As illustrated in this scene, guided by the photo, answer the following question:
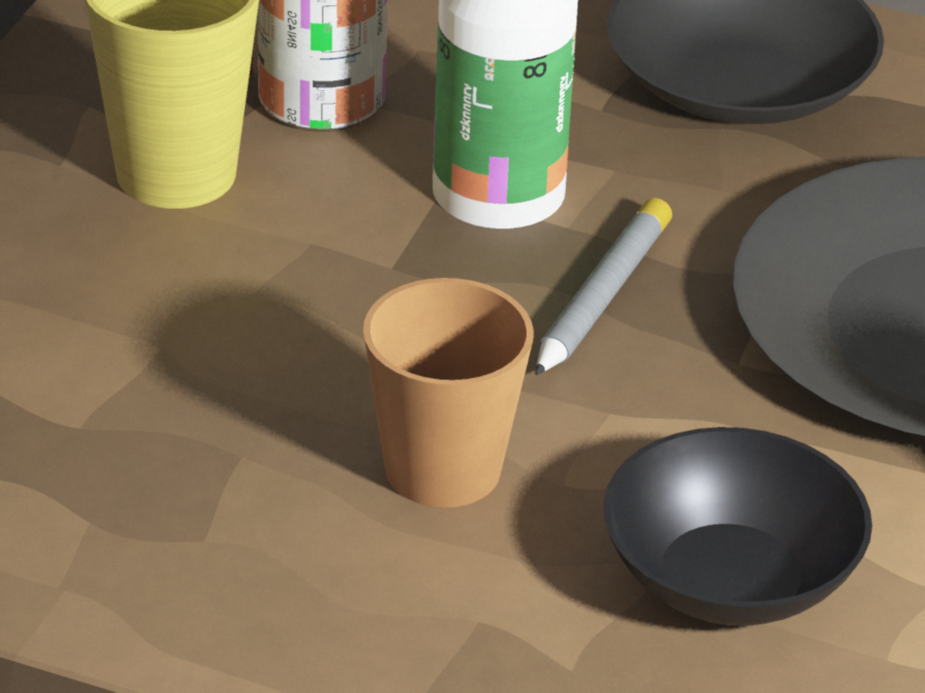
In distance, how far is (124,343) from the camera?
1632 mm

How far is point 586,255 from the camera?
1.697m

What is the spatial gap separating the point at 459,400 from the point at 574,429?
112 mm

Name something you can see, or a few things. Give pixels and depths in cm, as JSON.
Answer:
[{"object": "bowl", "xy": [747, 54], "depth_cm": 183.2}]

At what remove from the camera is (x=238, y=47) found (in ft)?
5.455

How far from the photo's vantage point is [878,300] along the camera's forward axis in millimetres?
1671

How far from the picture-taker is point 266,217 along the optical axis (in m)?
1.713

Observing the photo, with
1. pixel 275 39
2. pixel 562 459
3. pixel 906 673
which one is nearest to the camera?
pixel 906 673

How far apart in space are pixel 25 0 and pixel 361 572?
570 mm

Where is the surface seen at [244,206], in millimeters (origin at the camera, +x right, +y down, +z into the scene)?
(-109, -70, 1720)

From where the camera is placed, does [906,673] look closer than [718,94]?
Yes

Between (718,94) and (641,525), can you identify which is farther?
(718,94)

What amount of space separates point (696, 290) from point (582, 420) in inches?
4.59

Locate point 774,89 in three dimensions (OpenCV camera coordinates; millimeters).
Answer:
(164, -135, 1808)

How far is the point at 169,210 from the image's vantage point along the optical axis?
1715 millimetres

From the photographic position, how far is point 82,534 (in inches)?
60.12

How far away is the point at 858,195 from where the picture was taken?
67.46 inches

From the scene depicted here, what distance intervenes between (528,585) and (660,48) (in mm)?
419
